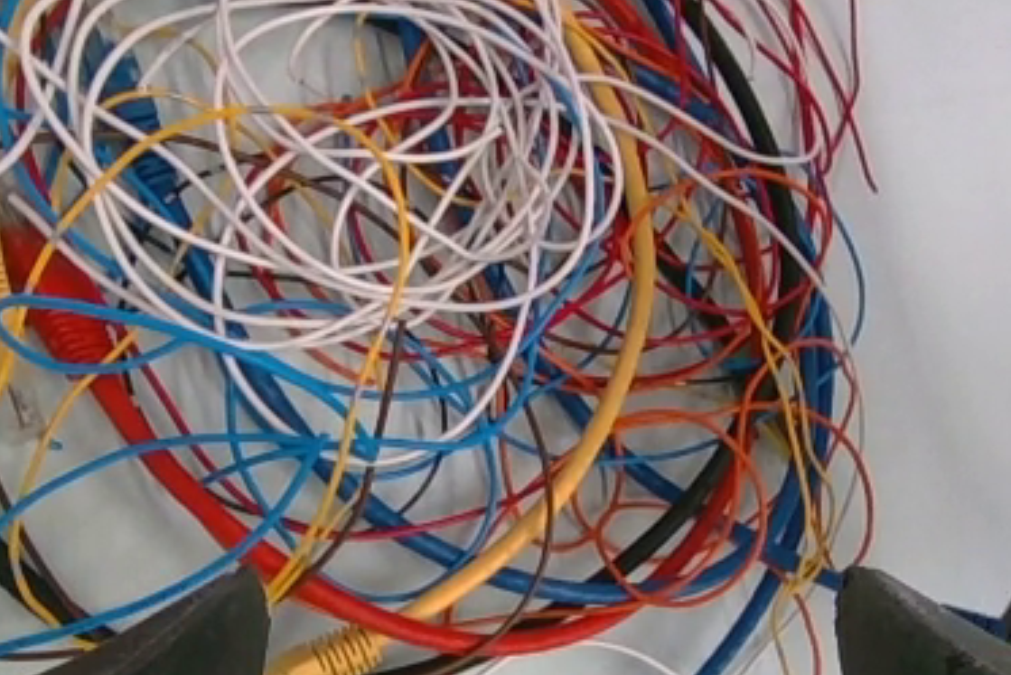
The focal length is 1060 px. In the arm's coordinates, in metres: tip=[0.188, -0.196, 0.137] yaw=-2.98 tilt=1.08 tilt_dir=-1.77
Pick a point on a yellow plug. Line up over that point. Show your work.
Yellow plug: at (323, 665)
Where the gripper would land: (300, 586)
Gap right in the image ≈ 0.009 m
Gap up in the image ≈ -0.019 m
Image right, in the arm's axes = (cos(yaw), sin(yaw)) = (cos(-2.98), sin(-2.98)) = (-0.987, -0.161)
Image up, in the arm's axes = (-sin(yaw), cos(yaw)) = (0.161, -0.987)
Move = gap right × image right + gap up × image up = 0.009 × (-0.987, -0.161) + (-0.019) × (0.161, -0.987) = (-0.012, 0.017) m
Goal = tip + move = (0.188, -0.196) + (-0.012, 0.017) = (0.176, -0.179) m
Distance to move = √((-0.012)² + 0.017²) = 0.021 m
Lined up to begin with (within 0.02 m)? 0.021 ≥ 0.02, so no
